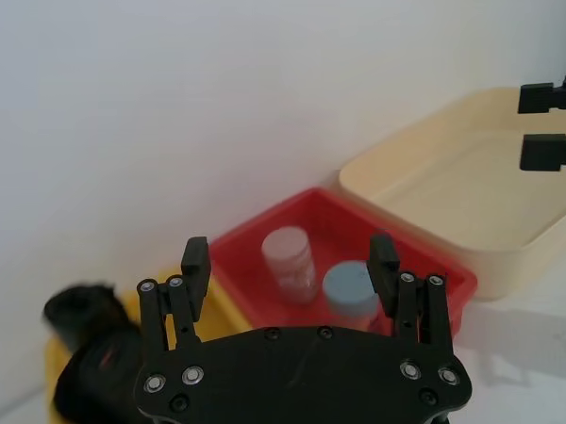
(1) Work out how far pixel (490,332) is from the camera's viewpoint. Report lengths in inches. Reply in plain English.
Solution: Approximately 14.7 inches.
(2) Measure how much further back pixel (168,301) is relative to pixel (448,389). Report lengths in inches. Reply in plain English.
Solution: Pixel (168,301) is farther by 1.7 inches.
(3) Compute the depth of pixel (258,63) in camera coordinates. Report lengths in inches. Reply in plain English.
Solution: 16.2 inches or so.
(4) At what distance from the camera does pixel (238,178) appear in inches? Reply in plain English.
Solution: The camera is 17.4 inches from pixel (238,178).
(5) What depth does the camera see pixel (205,32) at in inches? Reply in plain English.
Solution: Maybe 14.6 inches.
(6) Estimate depth: pixel (465,328). Report lengths in inches. Reply in plain English.
Solution: Roughly 15.0 inches.
(7) What distance separates pixel (238,178) from pixel (448,389) in inches? Reply in plain English.
Solution: Roughly 14.3 inches in a straight line.
